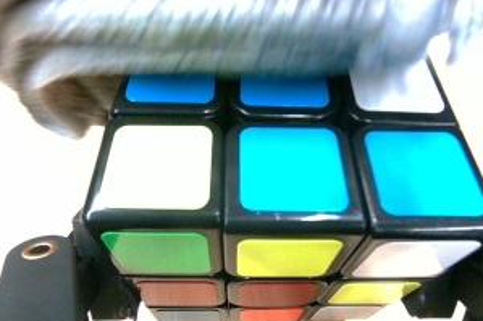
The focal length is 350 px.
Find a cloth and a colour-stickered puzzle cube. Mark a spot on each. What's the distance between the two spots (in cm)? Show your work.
Cloth: at (57, 45), depth ≈ 7.6 cm
Colour-stickered puzzle cube: at (293, 218), depth ≈ 5.9 cm
Offset across the image ≈ 6.0 cm
Depth offset = 7.6 − 5.9 = 1.7 cm
Distance = √(offset across the image² + depth offset²) = √(6.0² + 1.7²) = 6.2 cm
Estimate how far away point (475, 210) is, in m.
0.061
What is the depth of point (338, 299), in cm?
8.6
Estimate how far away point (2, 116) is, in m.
0.175
